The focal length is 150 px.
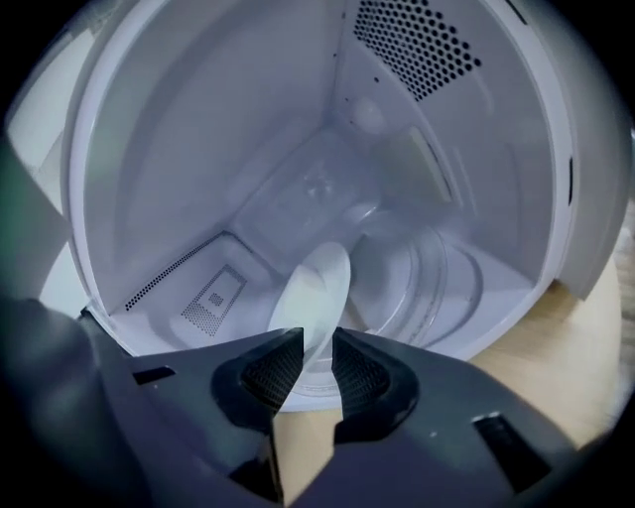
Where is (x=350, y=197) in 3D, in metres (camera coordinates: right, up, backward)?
(0.062, 0.109, -0.274)

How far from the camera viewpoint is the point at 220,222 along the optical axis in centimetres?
24.9

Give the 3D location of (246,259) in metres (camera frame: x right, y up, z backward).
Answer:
(-0.155, -0.010, -0.306)

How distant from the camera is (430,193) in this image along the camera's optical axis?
0.363 feet

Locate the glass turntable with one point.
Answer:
(427, 288)

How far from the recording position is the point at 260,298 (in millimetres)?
278

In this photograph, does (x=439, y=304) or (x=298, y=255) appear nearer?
(x=439, y=304)

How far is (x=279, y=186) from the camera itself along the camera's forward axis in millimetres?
265

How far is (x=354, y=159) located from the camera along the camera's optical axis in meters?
0.223

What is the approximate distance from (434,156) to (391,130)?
0.144 ft

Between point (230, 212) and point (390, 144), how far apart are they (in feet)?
0.902

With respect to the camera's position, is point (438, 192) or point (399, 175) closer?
point (438, 192)

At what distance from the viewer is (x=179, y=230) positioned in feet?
0.520

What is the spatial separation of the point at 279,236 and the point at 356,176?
195mm

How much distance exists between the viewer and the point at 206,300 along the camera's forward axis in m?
0.194

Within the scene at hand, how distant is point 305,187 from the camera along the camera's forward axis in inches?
10.55

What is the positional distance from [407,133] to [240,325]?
0.308 m

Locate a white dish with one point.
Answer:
(315, 293)

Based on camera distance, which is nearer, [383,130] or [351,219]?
[383,130]
